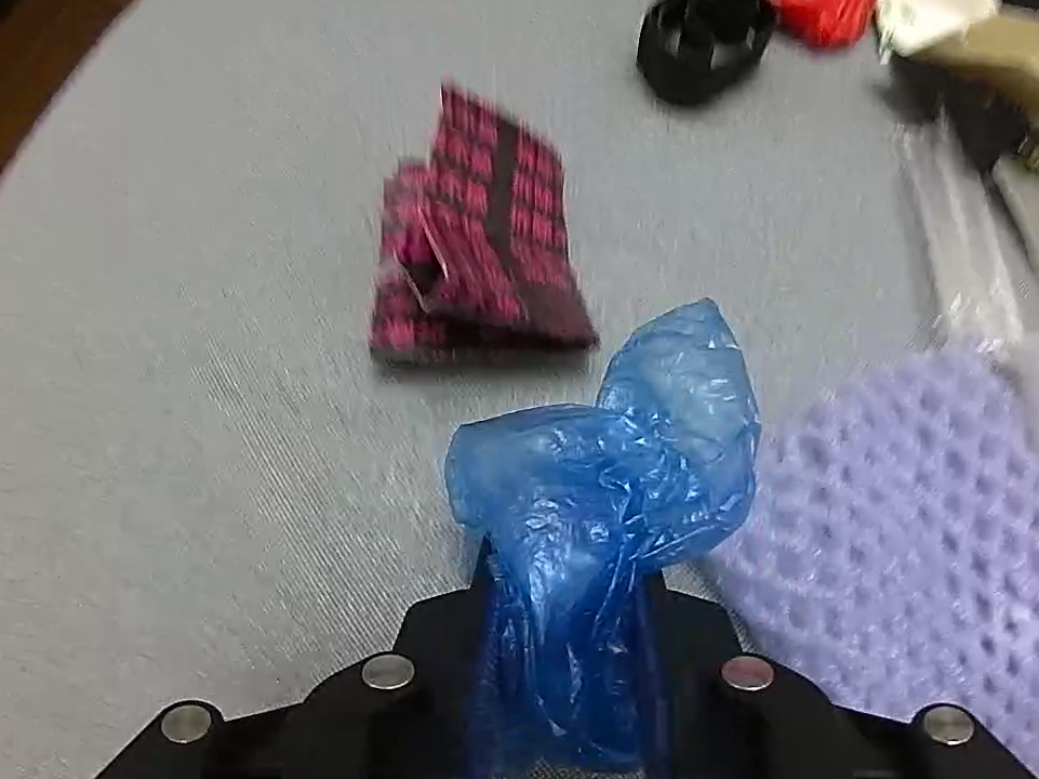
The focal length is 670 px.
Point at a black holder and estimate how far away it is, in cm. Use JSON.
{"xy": [704, 36], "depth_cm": 20.5}
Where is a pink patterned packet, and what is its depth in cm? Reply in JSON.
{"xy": [473, 238], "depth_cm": 15.8}
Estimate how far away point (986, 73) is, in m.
0.196
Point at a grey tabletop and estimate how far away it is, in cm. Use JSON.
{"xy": [136, 432], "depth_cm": 15.4}
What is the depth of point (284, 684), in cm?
13.2
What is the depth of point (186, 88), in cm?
21.1
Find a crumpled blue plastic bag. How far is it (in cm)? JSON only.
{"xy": [613, 475], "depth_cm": 10.8}
